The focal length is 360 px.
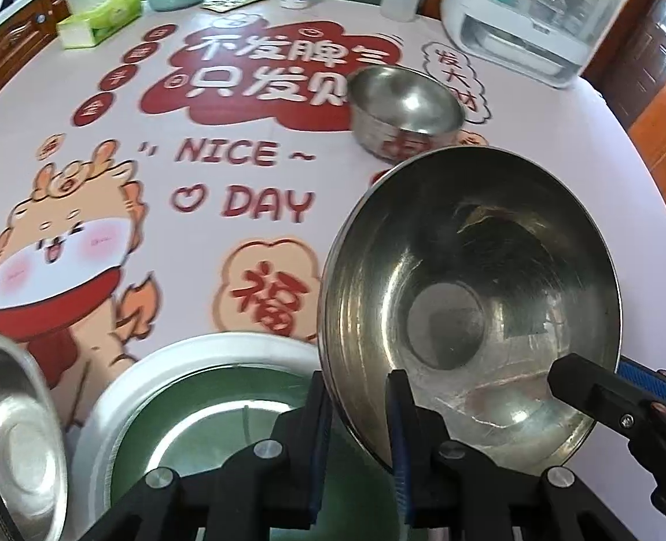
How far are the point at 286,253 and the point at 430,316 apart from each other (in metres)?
0.131

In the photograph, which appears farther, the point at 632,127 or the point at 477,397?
the point at 632,127

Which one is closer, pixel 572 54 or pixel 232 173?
pixel 232 173

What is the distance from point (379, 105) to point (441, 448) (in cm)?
30.4

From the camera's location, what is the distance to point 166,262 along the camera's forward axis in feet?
0.796

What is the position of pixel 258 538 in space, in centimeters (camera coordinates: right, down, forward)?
(-1.5, 4.9, 5.1)

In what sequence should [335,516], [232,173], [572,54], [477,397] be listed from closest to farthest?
[477,397], [335,516], [232,173], [572,54]

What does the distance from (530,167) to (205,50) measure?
1.471 ft

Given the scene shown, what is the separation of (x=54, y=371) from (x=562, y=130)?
0.647m

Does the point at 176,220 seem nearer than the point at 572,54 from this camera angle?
Yes

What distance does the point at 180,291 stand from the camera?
0.767ft

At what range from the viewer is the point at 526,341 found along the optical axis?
14.5cm

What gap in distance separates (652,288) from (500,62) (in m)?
0.425

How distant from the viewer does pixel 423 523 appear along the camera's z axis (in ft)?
0.200

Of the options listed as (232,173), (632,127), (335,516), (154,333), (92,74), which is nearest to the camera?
(335,516)

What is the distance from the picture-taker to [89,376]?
0.640ft

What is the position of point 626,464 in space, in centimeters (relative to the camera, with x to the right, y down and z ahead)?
(26.6, 17.3, 20.3)

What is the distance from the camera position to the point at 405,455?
75mm

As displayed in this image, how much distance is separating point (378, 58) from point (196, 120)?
0.849 ft

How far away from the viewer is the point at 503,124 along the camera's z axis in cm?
38.8

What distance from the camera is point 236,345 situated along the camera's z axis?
203 mm

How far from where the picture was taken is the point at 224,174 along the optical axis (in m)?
0.287

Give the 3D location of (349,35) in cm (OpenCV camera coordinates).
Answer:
(1.9, -35.0, 44.6)
